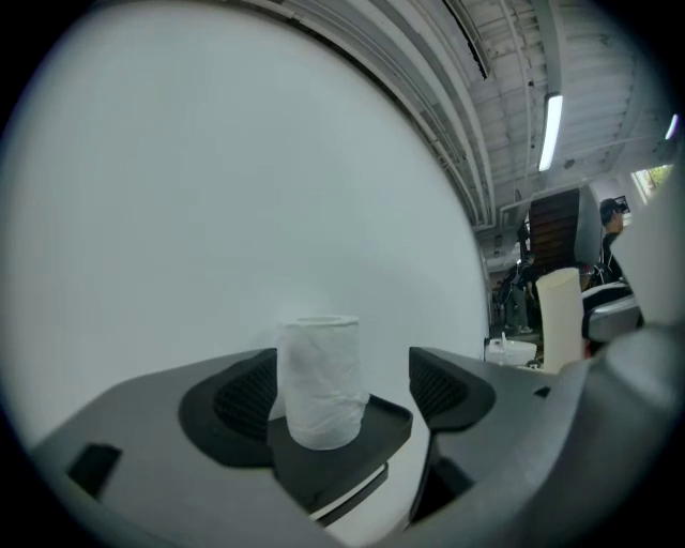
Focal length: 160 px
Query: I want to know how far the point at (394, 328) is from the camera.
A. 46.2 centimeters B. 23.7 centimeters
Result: B.
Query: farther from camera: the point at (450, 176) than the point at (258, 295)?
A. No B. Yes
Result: B.
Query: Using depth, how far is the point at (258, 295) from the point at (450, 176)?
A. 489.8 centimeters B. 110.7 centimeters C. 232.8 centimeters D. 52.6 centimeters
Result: C.
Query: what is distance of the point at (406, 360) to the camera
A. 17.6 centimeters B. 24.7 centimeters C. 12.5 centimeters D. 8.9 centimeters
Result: B.
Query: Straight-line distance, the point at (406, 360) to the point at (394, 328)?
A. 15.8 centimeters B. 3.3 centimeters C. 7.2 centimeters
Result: C.
